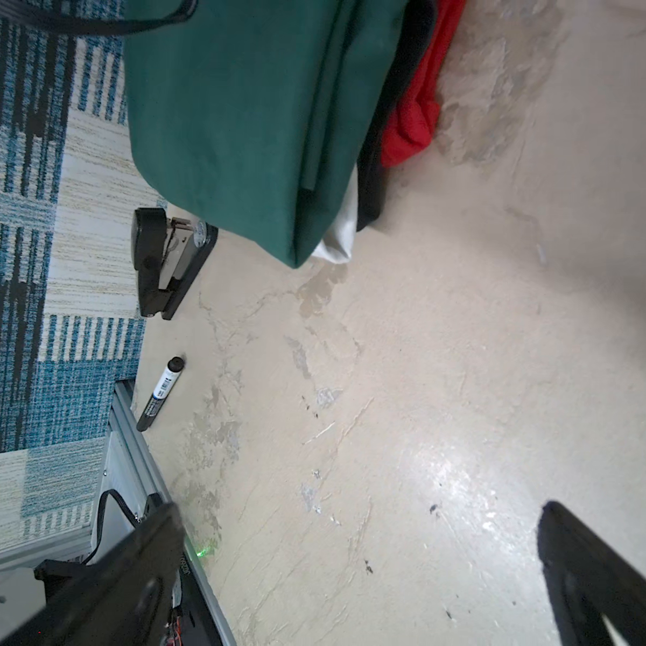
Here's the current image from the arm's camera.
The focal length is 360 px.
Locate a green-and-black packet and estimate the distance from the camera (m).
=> I can't find the green-and-black packet in this picture.
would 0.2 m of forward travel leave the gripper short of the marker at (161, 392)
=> yes
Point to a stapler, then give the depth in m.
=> (167, 262), 0.38 m
